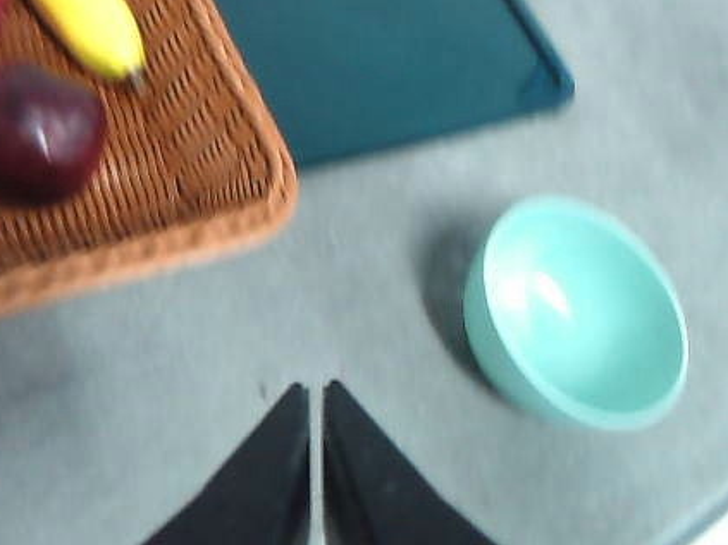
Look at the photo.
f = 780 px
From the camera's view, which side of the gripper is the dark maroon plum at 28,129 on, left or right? left
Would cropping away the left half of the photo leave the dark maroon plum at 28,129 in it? no
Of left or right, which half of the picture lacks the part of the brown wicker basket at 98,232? right
